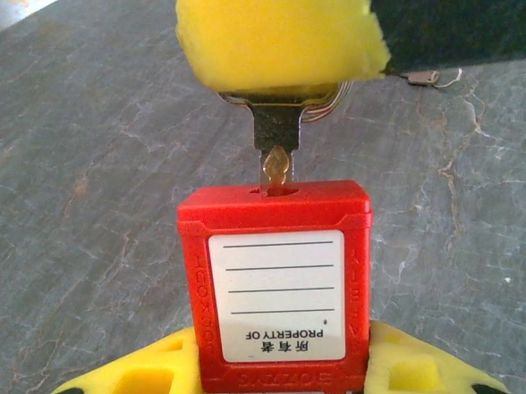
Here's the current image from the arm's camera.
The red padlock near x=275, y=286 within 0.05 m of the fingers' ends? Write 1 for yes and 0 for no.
1
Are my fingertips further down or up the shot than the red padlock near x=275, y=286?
down
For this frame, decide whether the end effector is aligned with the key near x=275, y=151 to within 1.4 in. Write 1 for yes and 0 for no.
0
